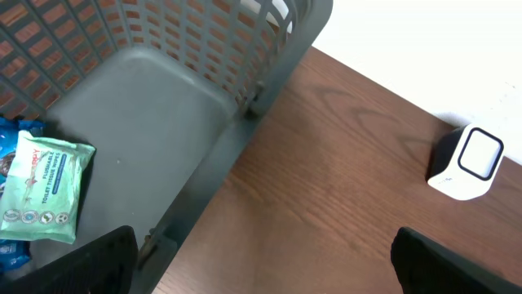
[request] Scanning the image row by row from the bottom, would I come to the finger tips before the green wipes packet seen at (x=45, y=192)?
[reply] Yes.
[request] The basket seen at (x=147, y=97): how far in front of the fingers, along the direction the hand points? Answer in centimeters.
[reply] 34.2
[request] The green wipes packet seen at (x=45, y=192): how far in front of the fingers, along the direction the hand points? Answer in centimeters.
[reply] 18.2
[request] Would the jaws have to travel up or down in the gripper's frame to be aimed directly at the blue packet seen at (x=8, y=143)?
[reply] down
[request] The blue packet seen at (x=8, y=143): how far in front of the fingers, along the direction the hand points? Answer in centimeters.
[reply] 20.9
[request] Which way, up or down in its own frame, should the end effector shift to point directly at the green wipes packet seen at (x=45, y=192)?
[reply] down
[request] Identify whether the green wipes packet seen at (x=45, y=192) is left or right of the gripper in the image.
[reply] left
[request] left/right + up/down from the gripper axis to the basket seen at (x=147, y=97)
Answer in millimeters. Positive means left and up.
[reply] 185, -42
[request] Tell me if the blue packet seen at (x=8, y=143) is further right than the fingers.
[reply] No.
